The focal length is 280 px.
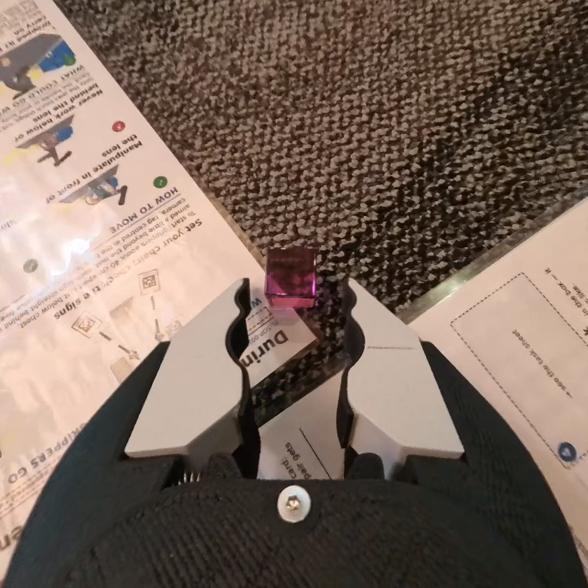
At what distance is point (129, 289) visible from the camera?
0.527ft

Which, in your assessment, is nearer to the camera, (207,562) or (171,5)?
(207,562)

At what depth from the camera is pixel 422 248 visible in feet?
0.54

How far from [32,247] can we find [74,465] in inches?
6.51

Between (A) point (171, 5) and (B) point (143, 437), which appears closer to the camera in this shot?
(B) point (143, 437)

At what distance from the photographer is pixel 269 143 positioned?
185mm

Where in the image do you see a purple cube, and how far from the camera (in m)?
(290, 281), 0.137 m

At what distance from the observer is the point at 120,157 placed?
0.18 m

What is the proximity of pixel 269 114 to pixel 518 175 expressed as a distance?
0.522 feet

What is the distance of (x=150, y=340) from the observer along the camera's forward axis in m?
0.15

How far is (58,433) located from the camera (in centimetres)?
14.1

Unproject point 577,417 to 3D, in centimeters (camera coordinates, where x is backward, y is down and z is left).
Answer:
(-13.6, 6.1, -14.0)

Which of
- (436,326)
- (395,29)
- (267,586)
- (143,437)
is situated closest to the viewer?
(267,586)

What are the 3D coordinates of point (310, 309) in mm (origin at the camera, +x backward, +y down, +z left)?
(-155, 9, -9)

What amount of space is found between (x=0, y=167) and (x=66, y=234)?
0.07 metres

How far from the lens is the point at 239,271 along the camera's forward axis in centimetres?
16.2

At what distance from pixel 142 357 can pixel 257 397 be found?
65 mm

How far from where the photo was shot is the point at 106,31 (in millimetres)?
213
